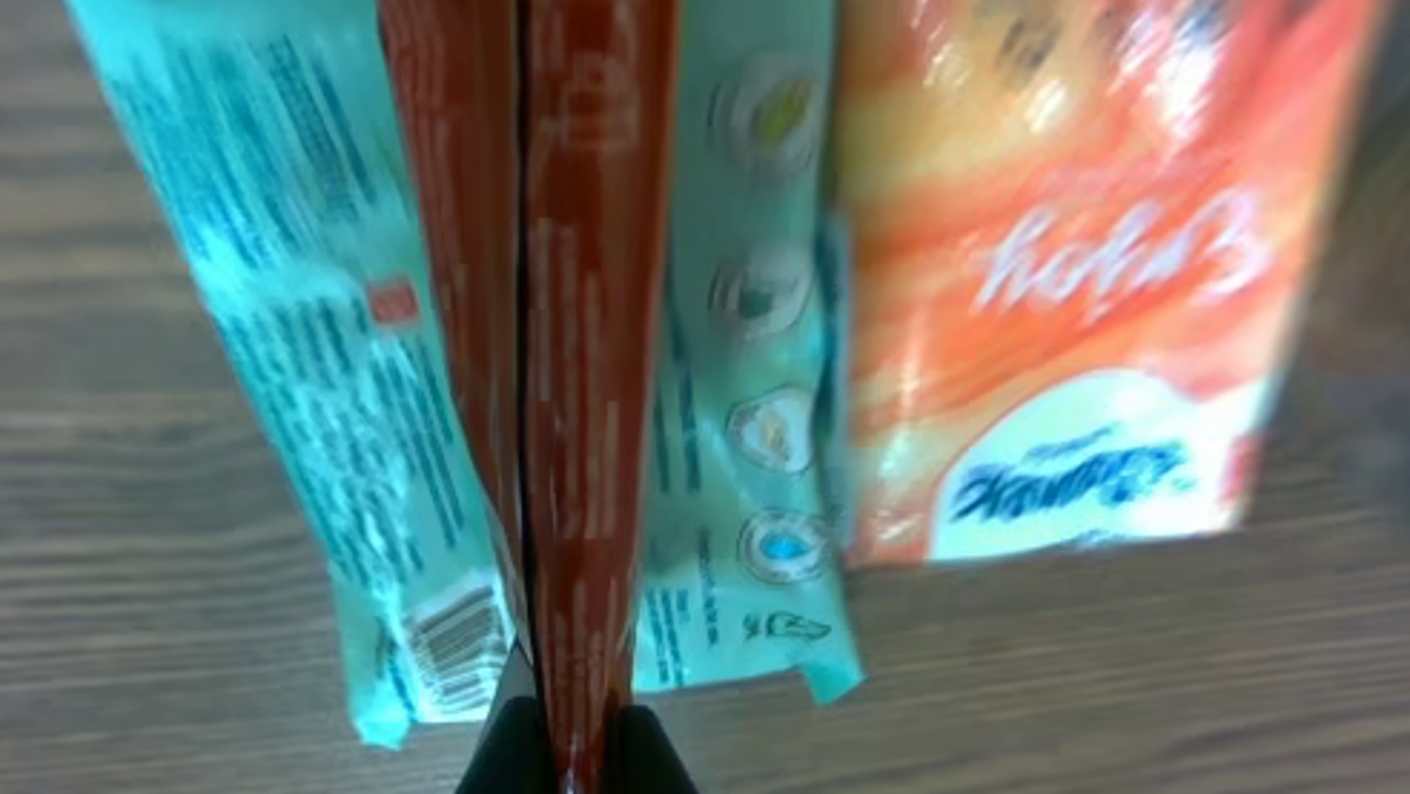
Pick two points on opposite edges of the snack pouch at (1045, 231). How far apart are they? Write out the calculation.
True span ≈ 5.0 cm
Edge pixels: (849, 236), (1322, 224)
Span in pixels = √((1322 − 849)² + (236 − 224)²) = 473 px
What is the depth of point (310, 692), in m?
0.161
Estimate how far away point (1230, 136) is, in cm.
9.3
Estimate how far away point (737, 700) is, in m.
0.167
